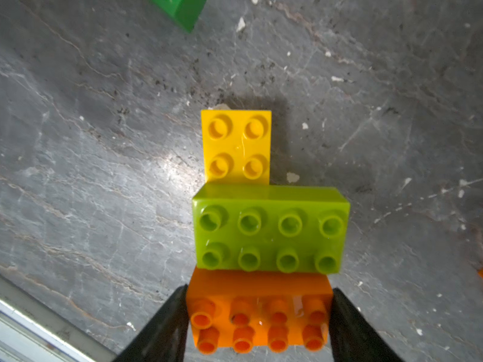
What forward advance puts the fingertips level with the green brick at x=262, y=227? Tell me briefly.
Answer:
Looks like 0.5 centimeters.
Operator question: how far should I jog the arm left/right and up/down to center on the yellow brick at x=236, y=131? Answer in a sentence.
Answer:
Slide 1.2 centimeters to the left and 6.6 centimeters up.
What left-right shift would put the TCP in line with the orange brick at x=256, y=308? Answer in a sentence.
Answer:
That's 0.3 centimeters to the left.
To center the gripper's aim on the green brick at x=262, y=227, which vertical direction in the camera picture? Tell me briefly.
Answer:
Up, toward the green brick at x=262, y=227.
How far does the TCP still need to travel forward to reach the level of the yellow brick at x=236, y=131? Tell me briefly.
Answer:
The yellow brick at x=236, y=131: 2.8 centimeters.
